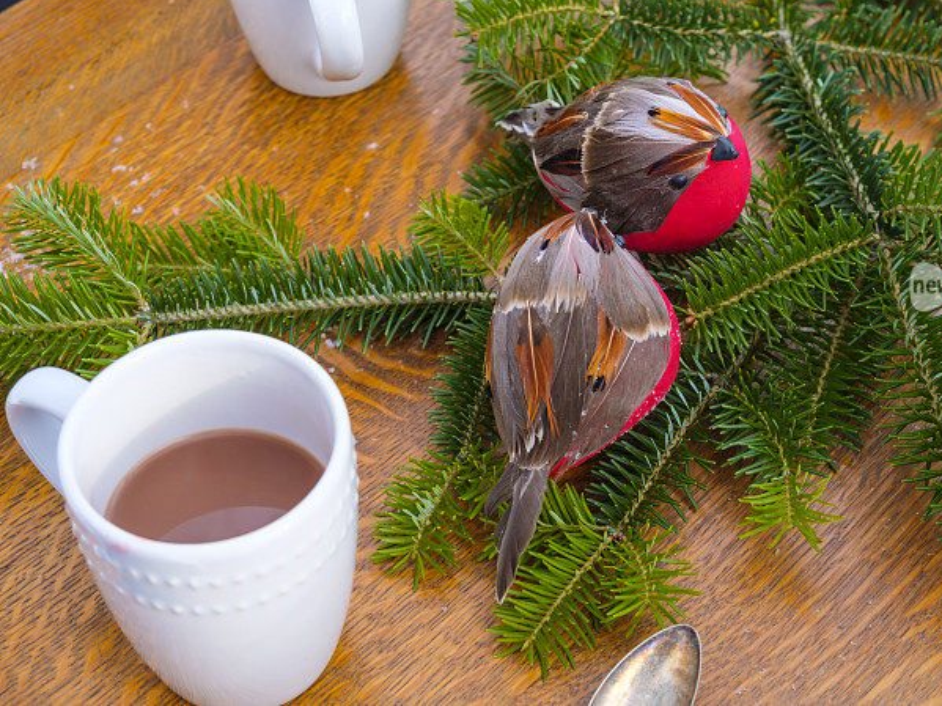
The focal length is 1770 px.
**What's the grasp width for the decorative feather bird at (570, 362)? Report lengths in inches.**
roughly 2.7 inches

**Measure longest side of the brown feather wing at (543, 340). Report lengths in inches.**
roughly 3.6 inches

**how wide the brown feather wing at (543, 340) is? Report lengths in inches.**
roughly 1.5 inches

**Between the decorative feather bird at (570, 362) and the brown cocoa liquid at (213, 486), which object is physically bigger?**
the decorative feather bird

